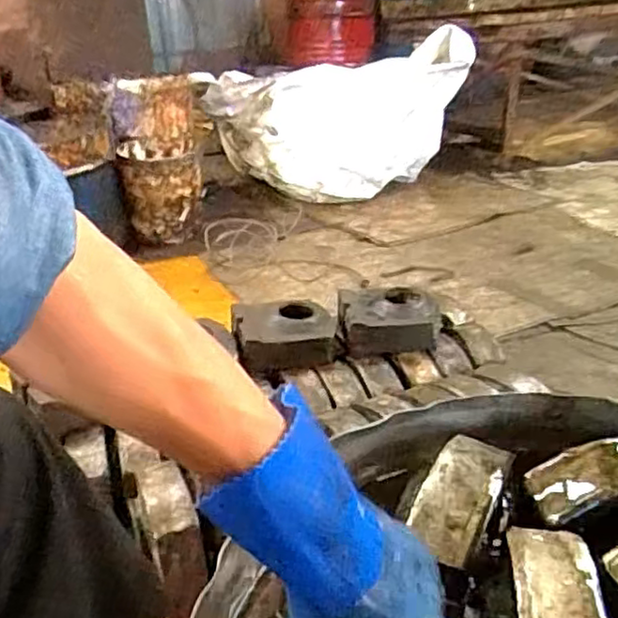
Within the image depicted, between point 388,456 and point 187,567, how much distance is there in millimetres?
357

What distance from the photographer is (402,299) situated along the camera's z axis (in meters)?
1.359

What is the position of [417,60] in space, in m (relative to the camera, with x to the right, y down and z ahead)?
(0.445, -1.024, 2.762)

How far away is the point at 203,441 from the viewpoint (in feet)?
1.257

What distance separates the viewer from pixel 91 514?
25.56 inches

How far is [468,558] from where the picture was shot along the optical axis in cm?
54.7

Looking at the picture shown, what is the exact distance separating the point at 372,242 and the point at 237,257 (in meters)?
0.548

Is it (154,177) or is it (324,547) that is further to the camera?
(154,177)

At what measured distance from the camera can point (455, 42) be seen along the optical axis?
267.5 cm

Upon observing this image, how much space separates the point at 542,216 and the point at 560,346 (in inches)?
43.67

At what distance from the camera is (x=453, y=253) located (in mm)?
2391

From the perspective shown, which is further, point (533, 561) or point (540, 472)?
point (540, 472)

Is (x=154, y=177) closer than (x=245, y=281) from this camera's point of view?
No

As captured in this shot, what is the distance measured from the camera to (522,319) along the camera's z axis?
186.6 cm

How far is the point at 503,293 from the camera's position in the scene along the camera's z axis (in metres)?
2.029

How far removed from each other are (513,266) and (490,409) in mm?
1597

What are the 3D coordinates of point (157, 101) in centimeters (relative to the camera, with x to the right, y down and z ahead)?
(-63.4, -86.4, 275.5)

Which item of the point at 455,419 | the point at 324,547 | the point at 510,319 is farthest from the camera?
the point at 510,319

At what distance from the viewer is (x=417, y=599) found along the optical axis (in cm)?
44.6

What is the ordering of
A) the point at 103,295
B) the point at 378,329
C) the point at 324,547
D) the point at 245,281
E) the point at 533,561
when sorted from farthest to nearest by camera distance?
the point at 245,281, the point at 378,329, the point at 533,561, the point at 324,547, the point at 103,295

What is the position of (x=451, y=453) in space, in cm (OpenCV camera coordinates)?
(13.1, 13.3, 62.9)

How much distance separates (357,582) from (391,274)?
1.872 meters

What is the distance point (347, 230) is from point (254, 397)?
2367 millimetres
